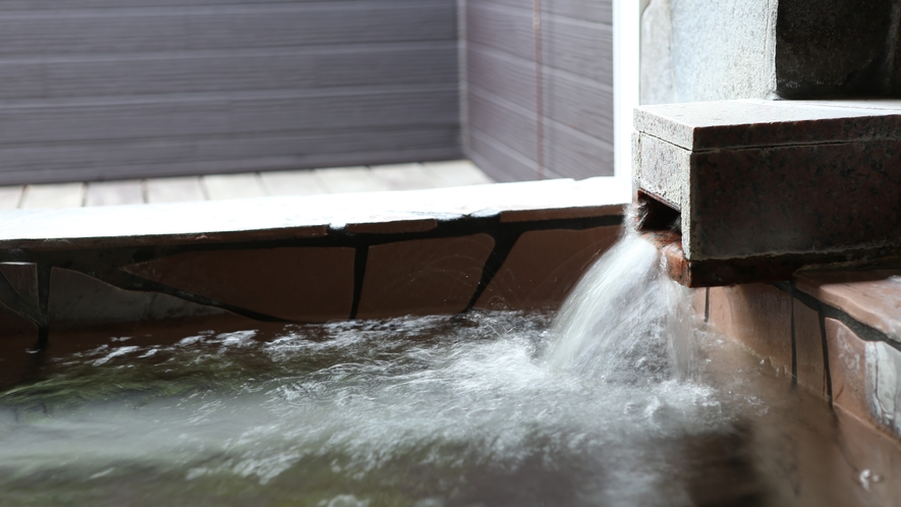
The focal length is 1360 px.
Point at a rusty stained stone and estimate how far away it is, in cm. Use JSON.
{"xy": [847, 370], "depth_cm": 187.4}
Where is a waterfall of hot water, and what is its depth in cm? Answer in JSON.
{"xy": [626, 319], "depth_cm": 214.9}
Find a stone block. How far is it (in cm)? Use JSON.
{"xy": [264, 280], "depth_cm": 234.4}
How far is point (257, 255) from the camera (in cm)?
233.3
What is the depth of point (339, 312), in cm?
237.0
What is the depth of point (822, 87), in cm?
230.1
